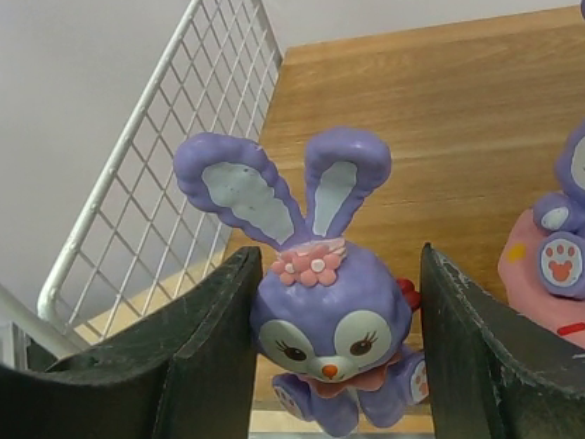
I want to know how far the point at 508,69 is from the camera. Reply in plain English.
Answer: Looks like 23.0 cm.
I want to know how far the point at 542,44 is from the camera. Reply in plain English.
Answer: Looks like 23.3 cm.
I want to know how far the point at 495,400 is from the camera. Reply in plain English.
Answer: Looks like 7.3 cm.
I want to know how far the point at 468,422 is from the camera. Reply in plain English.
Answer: Looks like 8.9 cm.
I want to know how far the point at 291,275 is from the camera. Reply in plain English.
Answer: Looks like 11.2 cm.
